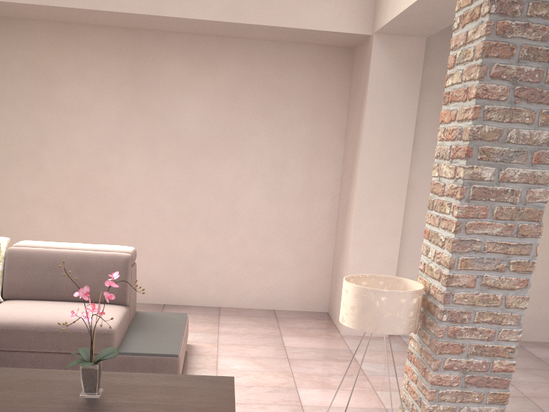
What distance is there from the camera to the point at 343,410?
352 centimetres

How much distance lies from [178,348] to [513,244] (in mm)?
1976

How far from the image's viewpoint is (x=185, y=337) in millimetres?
4145

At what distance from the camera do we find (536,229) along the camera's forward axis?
2844 mm

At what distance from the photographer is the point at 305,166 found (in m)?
5.77

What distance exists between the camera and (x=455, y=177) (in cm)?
288

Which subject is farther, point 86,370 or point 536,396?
point 536,396

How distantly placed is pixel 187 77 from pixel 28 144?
1.43 meters

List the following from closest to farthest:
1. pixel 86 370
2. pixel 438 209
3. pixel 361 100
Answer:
pixel 86 370 < pixel 438 209 < pixel 361 100

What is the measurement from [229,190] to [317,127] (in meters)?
0.92

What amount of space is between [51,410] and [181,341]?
5.09 feet

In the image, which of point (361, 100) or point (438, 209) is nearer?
point (438, 209)

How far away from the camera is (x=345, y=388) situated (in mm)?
3896

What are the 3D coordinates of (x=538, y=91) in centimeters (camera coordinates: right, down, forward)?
(108, -45, 279)

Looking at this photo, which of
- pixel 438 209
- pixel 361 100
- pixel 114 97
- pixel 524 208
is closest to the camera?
pixel 524 208

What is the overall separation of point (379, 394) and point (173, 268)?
8.37ft

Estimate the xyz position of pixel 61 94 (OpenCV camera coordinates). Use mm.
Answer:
(-1736, -871, 5582)

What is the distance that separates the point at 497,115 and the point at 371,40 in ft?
7.86

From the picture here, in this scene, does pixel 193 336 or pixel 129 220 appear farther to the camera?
pixel 129 220

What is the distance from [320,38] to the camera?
5355 mm

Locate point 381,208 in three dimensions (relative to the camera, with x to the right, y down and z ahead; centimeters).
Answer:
(83, 3, 508)

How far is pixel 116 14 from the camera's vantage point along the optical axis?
501 cm

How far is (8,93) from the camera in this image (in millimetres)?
5551
